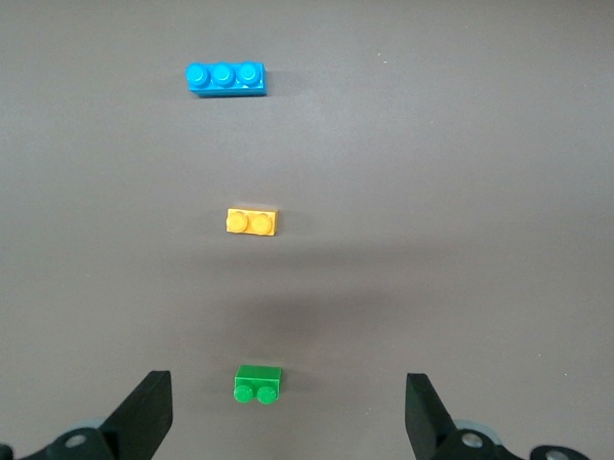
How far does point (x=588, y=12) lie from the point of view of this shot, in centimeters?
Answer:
That's 51 cm.
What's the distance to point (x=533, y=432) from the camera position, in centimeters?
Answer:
It's roughly 61 cm from the lens.
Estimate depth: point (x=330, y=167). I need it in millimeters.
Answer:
Roughly 551 mm from the viewpoint.
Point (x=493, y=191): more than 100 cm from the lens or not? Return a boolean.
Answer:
false
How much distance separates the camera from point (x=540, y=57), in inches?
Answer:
About 21 in from the camera.
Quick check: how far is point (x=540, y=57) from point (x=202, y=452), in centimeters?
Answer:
About 76 cm.
